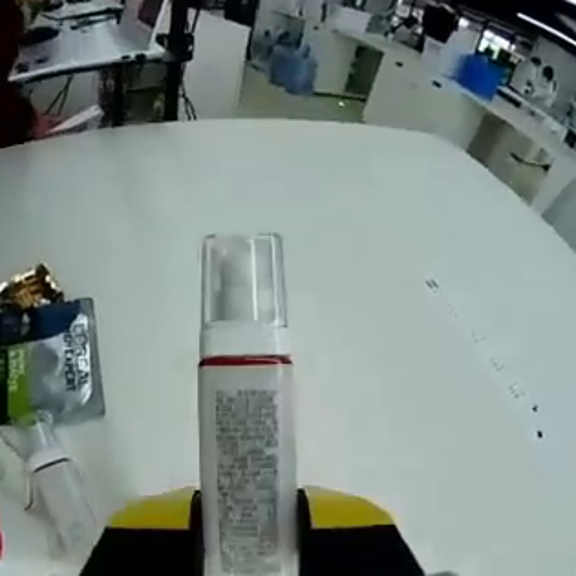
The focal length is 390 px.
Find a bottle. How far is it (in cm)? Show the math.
Pixel: (244, 375)
Edge pixels: (199, 425), (290, 423)
Apparent span = √((290 - 199)² + (425 - 423)²) = 91 px
Actual span ≈ 2.5 cm
Distance from the camera = focal length · actual span / apparent span = 390 · 2.5 / 91 = 10.7 cm
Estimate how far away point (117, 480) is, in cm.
24.0
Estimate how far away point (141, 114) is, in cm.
188.7
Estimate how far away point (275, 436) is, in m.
0.102
